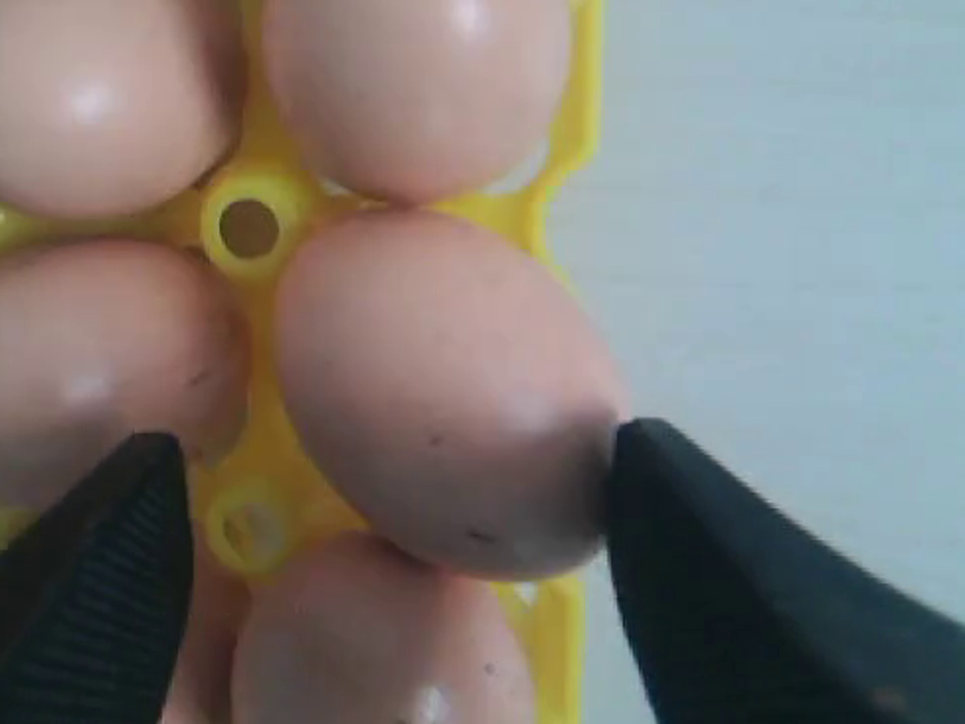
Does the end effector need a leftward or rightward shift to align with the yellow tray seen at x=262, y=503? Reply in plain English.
To bring the tool in line with the yellow tray seen at x=262, y=503, nudge it left.
